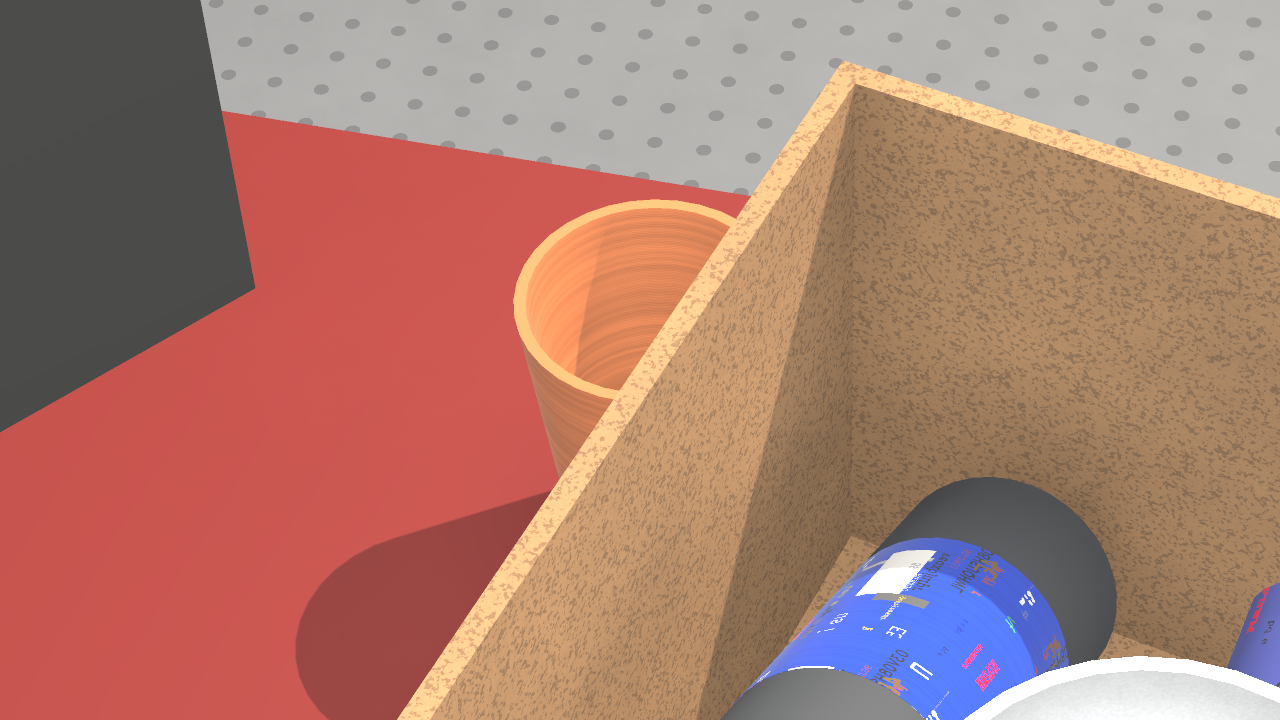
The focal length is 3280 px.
**Question:** is the spot at pixel (598, 645) further away than 0.46m from cam
True or false?
**Answer:** true

**Question:** distance from camera to the spot at pixel (1038, 413)? Tell me briefly.
**Answer:** The depth is 0.808m.

**Question:** Let me know whether the spot at pixel (1052, 213) is farther from the camera than 0.38m. True or false?
**Answer:** true

**Question:** Please verify whether the lens is less than 1.8m from the spot at pixel (222, 416). True or false?
**Answer:** true

**Question:** How far is the spot at pixel (1190, 100) from me, looking through this camera? Tell me briefly.
**Answer:** It's roughly 1.911m from the lens.

**Question:** From the camera's viewpoint, is the spot at pixel (411, 184) closer in than the spot at pixel (693, 703)? True or false?
**Answer:** false

**Question:** Can you estimate how far the spot at pixel (1052, 213) is from the spot at pixel (1190, 100)? Tell me briefly.
**Answer:** It's about 1.183m.

**Question:** Give the 3D distance separating the spot at pixel (1038, 413) and the spot at pixel (598, 645). Tell me briefly.
**Answer:** The distance is about 0.147m.

